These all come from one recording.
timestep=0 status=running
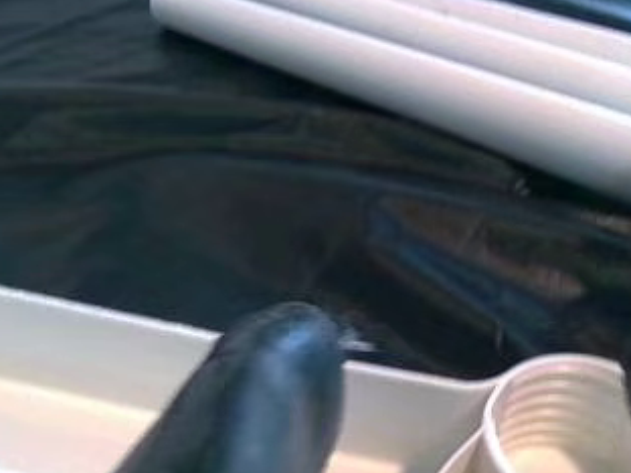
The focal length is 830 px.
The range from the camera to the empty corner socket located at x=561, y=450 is 208 millimetres.
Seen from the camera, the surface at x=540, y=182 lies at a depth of 345 millimetres.
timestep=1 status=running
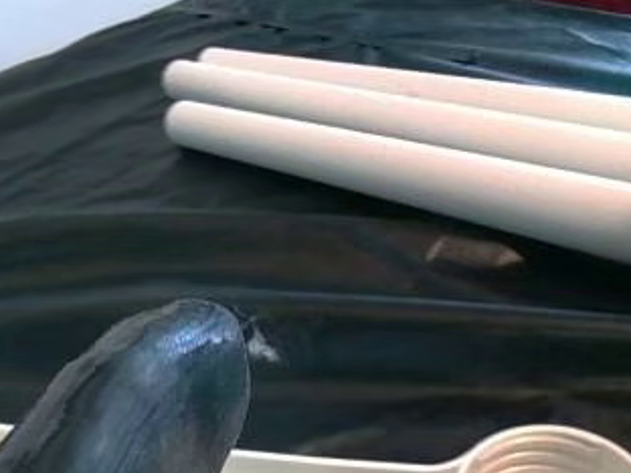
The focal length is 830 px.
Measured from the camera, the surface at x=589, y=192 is 338 millimetres away.
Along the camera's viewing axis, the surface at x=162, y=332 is 86 millimetres out.
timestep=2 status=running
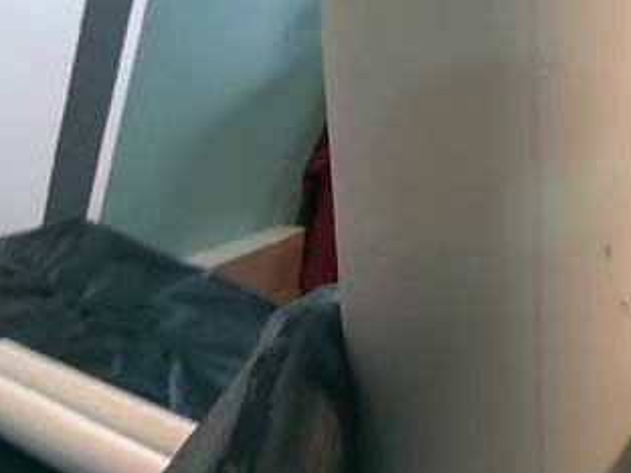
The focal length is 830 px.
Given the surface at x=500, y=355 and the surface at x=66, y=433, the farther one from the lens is the surface at x=66, y=433.
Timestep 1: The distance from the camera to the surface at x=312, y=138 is 415 millimetres.
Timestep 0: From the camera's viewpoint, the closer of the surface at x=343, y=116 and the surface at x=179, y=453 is the surface at x=179, y=453.
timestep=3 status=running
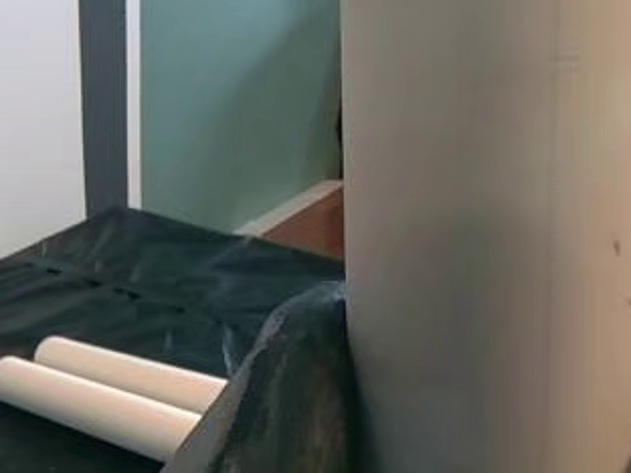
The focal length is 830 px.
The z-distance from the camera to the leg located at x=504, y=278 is 67 millimetres.
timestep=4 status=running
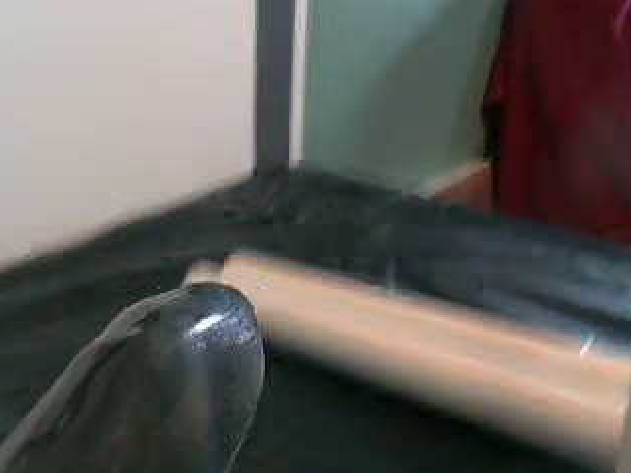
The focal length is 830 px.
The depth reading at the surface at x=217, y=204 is 828 millimetres.
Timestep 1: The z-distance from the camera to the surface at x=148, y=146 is 448 millimetres.
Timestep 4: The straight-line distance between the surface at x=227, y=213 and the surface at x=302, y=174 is 113 millimetres.
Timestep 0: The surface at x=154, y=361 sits 216 millimetres from the camera.
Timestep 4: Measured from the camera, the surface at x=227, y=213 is 812 millimetres away.
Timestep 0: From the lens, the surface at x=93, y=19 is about 427 millimetres away.
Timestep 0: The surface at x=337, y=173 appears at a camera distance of 333 millimetres.
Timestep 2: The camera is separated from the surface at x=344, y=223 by 79 millimetres.
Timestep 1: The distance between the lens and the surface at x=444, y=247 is 368 millimetres.
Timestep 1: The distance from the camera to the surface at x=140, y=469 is 73 millimetres.
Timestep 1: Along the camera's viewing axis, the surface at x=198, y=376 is 87 millimetres out.
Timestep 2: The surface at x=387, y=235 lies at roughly 74 millimetres from the camera.
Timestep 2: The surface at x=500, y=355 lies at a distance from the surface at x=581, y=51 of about 26 millimetres.
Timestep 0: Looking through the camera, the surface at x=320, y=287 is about 278 millimetres away.
